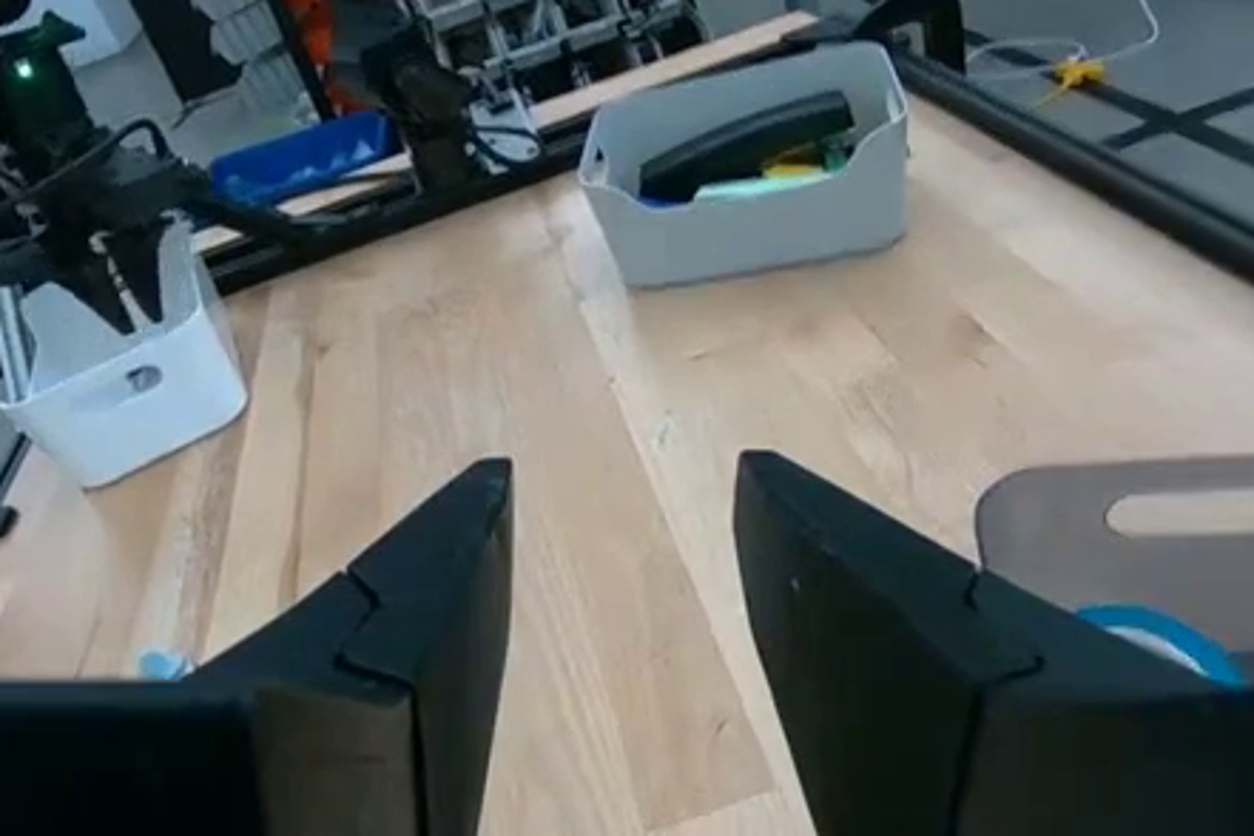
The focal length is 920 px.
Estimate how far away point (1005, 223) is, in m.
0.536
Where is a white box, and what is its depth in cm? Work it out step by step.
Position in the image: (135, 393)
Opposite edges: (11, 415), (214, 319)
Apparent size = √((214 - 11)² + (415 - 319)²) = 225 px
Physical size ≈ 13.1 cm
Distance from the camera = focal length · physical size / apparent size = 920 · 13.1 / 225 = 53.6 cm
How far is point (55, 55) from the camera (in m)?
0.594
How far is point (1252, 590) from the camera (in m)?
0.272
